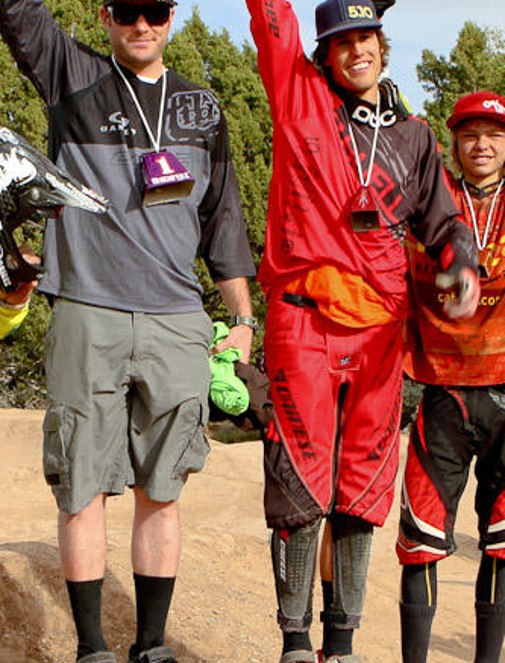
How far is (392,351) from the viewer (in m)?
3.53

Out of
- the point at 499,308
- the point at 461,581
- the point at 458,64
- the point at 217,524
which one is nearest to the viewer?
the point at 499,308

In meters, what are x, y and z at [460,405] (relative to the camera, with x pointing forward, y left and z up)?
(3.84, -0.75, -0.26)

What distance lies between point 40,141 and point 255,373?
8.14 m

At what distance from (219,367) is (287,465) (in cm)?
891

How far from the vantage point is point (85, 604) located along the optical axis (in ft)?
10.8

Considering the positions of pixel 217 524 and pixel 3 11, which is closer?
pixel 3 11

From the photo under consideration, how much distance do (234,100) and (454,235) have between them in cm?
2018

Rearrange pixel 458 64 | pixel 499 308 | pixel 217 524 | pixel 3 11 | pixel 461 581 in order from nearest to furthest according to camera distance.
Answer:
1. pixel 3 11
2. pixel 499 308
3. pixel 461 581
4. pixel 217 524
5. pixel 458 64

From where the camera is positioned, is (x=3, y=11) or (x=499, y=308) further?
(x=499, y=308)

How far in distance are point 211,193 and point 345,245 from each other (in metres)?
0.50

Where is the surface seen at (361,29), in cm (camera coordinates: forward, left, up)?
(346, -37, 102)

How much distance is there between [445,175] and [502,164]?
36 centimetres

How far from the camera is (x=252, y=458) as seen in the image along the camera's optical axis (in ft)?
46.2

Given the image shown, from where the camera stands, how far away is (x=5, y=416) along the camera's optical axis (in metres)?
15.2

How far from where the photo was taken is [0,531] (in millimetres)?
10049

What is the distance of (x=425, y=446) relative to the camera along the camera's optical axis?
152 inches

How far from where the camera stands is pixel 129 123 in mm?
3339

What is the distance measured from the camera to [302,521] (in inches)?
133

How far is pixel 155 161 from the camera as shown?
3283 millimetres

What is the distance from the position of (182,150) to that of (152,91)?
23 cm

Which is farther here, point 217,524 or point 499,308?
point 217,524

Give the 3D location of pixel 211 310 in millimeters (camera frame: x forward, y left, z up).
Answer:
(19955, 793, 416)
